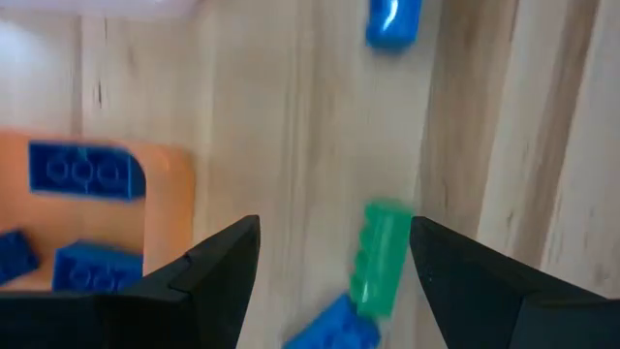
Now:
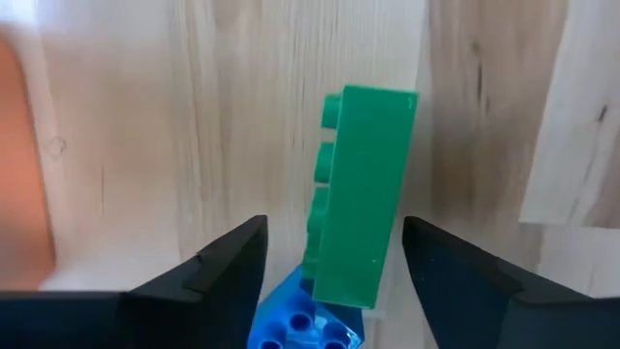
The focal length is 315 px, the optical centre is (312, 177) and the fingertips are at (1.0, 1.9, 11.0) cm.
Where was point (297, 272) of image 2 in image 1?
[346, 296]
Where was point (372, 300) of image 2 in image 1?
[393, 311]
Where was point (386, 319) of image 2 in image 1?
[393, 330]
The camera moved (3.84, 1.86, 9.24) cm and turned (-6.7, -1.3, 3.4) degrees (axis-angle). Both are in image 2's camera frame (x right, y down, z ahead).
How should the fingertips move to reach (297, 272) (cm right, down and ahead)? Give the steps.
Same point in image 1: (346, 296)
Lens distortion: small
Corrected for the turn = (346, 296) rotated by (6.7, 1.3, -3.4) degrees = (358, 253)
Shift in x = 358 − 297 = 61 px
Pixels from centre = 358 − 312 = 46 px
Depth = (focal length × move right − pixels from centre × move ahead) / shift = (315 × 3.84 − 46 × 9.24) / 61 = (1209.6 − 425.04) / 61 = 784.56 / 61 = 12.9 cm
Right of the camera = (x − centre x) × depth / focal length = (297 − 312) × 12.9 / 315 = -0.6 cm
Down from the camera = (y − centre y) × depth / focal length = (272 − 177) × 12.9 / 315 = 3.9 cm
From the fingertips = (right, down, depth) − fingertips = (-0.6, 3.9, 12.9) − (1.0, 1.9, 11.0) = (-1.6, 2.0, 1.9) cm
Between the fingers? no
